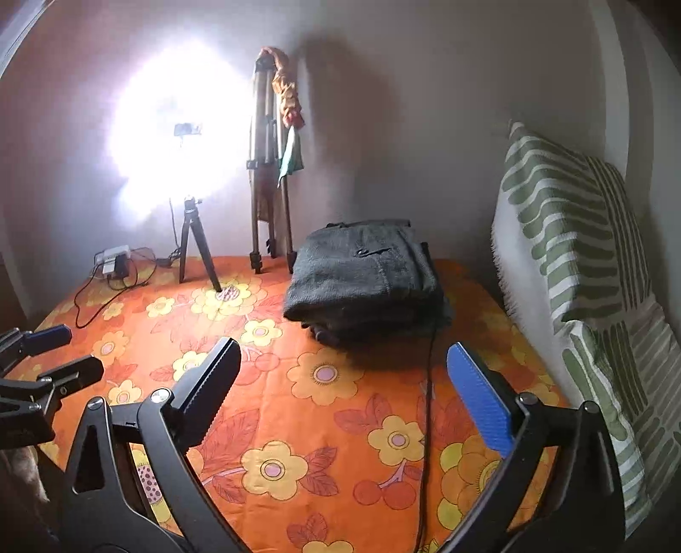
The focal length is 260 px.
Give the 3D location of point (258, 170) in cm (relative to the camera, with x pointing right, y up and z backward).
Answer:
(-16.7, 20.0, -48.5)

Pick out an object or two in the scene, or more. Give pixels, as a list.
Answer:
- green-striped pillow [575,255]
- black cable [428,404]

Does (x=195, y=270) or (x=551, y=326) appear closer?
(x=551, y=326)

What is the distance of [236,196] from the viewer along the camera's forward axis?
1.889ft

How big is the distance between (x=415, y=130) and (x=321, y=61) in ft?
0.839

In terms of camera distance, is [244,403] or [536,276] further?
[536,276]

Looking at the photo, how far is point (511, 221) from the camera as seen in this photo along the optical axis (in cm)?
51.1

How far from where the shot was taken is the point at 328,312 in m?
0.355

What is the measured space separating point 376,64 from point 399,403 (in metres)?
0.626

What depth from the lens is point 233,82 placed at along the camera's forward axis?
426 mm

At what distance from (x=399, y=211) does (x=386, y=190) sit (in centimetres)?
5.8

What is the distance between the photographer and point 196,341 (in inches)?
15.02

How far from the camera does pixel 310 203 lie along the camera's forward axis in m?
0.594

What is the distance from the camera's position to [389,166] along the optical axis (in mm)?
548

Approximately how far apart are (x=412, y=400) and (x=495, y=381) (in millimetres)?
282

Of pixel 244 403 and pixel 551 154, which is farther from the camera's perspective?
pixel 551 154

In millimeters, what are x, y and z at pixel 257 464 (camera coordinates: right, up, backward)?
(-96, -223, -230)

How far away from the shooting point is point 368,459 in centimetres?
24.7
